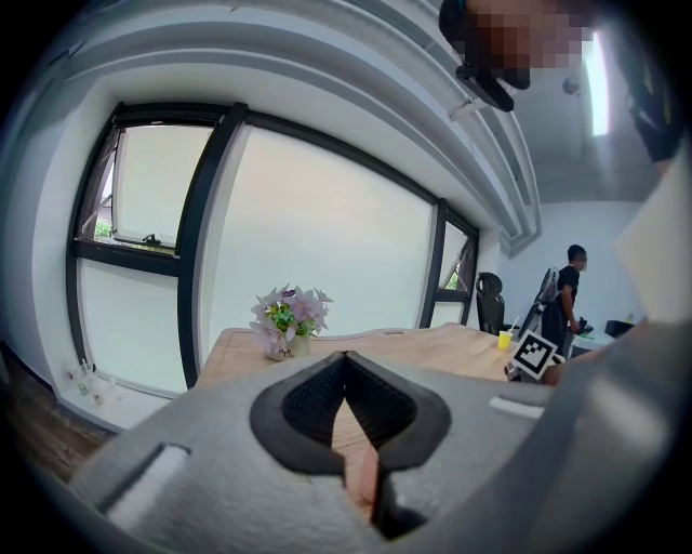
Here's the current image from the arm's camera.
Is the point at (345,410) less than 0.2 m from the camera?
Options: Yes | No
No
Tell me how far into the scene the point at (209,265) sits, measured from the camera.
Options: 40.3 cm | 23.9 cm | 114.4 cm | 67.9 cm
67.9 cm
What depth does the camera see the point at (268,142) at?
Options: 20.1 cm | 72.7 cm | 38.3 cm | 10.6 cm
72.7 cm
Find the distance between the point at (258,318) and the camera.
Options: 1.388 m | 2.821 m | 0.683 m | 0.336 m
0.336 m
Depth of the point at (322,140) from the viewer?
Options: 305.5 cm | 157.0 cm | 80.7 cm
80.7 cm
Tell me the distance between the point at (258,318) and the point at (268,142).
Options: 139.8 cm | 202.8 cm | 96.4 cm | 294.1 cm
96.4 cm
